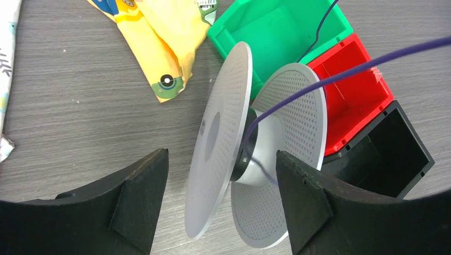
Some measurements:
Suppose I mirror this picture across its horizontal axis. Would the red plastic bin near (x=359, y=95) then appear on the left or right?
right
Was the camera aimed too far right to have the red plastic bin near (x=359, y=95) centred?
no
